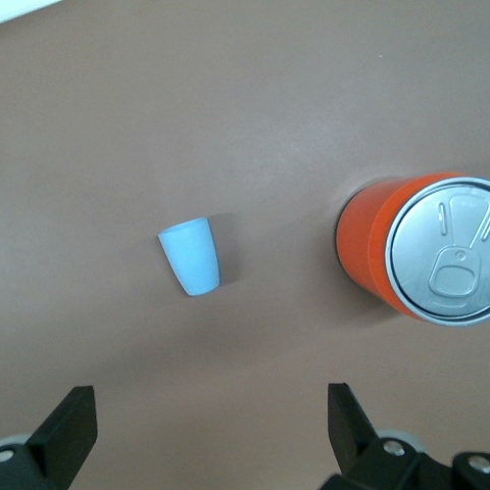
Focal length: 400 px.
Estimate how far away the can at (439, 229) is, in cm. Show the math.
Real size ≈ 16.7 cm
Opposite edges: (419, 317), (452, 173)
Size in the image = √((452 − 419)² + (317 − 173)²) = 148 px
Depth = focal length × real size / size in the image = 400 × 16.7 / 148 = 45.1 cm
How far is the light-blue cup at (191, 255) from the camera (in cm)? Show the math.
Real size ≈ 11.0 cm
Opposite edges: (181, 224), (204, 293)
Size in the image = √((204 − 181)² + (293 − 224)²) = 73 px
Depth = focal length × real size / size in the image = 400 × 11.0 / 73 = 60.3 cm
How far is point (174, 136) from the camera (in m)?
0.618
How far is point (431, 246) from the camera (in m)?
0.445
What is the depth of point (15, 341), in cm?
66.6
